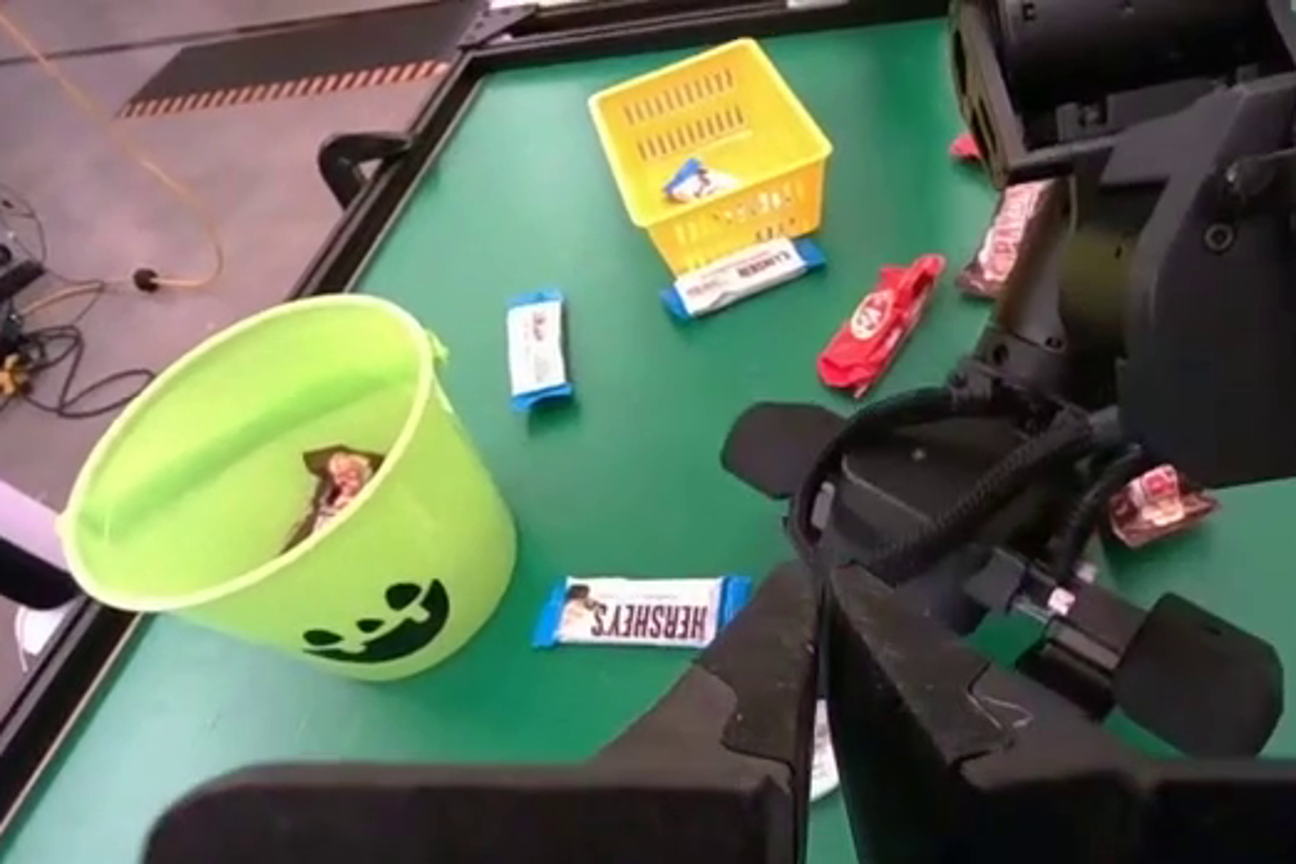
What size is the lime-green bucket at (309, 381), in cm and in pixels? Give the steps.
True size ≈ 14.3 cm
Opposite edges: (257, 640), (360, 296)
Apparent size = √((360 − 257)² + (640 − 296)²) = 359 px
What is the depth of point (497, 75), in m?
0.687
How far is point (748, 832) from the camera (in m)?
0.036
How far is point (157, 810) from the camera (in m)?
0.347
